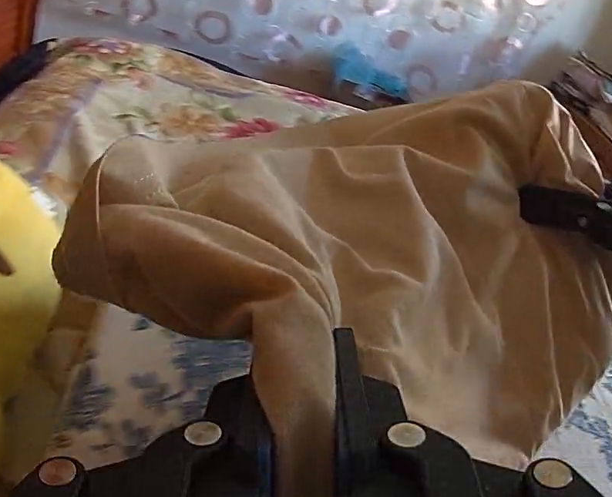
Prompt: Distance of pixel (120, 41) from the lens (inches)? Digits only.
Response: 42.6

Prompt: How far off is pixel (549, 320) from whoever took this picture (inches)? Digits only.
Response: 7.7

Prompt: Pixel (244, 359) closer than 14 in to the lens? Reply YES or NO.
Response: YES.

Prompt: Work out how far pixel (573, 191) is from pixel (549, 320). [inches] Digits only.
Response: 2.7

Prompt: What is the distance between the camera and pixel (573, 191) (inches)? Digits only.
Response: 8.3

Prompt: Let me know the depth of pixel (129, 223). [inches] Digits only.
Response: 4.7

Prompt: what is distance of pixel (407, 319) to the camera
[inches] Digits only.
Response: 6.3

